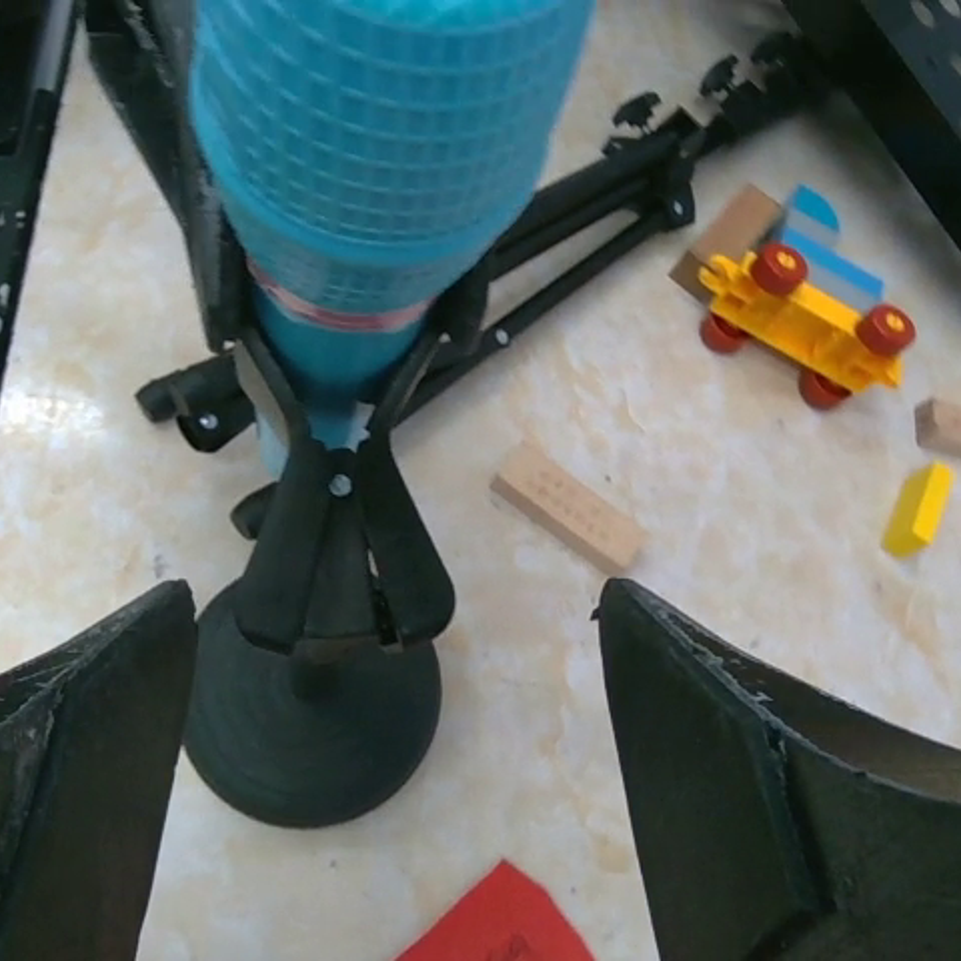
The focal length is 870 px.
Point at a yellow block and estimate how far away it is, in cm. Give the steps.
Location: (911, 529)
Opposite edges: (901, 556), (938, 463)
Apparent span = √((938 - 901)² + (556 - 463)²) = 100 px
Real span ≈ 5.4 cm
Depth = focal length × real span / apparent span = 870 × 5.4 / 100 = 47.0 cm
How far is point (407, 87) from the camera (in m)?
0.080
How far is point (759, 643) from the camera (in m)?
0.421
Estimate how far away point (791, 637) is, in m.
0.426
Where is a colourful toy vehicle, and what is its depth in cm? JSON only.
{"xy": [793, 301], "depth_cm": 44.9}
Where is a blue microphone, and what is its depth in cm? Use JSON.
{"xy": [375, 105], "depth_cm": 8.1}
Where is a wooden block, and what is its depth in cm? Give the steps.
Location: (535, 485)
Opposite edges: (504, 462), (635, 558)
Apparent span = √((635 - 504)² + (558 - 462)²) = 162 px
Real span ≈ 7.6 cm
Depth = focal length × real span / apparent span = 870 × 7.6 / 162 = 40.8 cm
